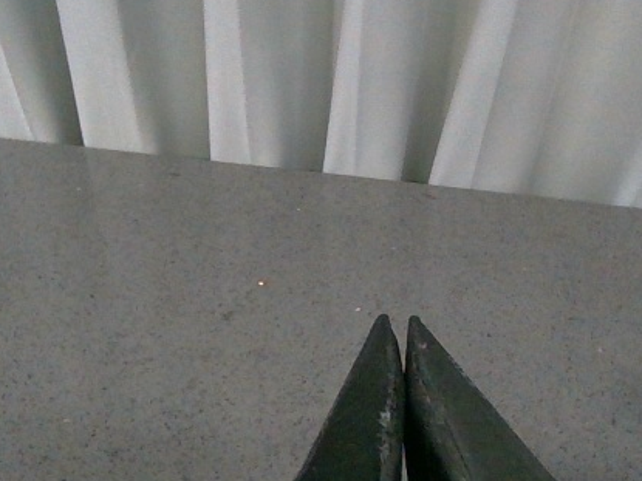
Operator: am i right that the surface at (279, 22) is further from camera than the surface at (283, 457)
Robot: yes
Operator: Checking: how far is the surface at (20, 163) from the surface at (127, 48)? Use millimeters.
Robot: about 198 millimeters
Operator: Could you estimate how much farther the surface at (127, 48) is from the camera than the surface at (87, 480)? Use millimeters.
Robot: about 261 millimeters
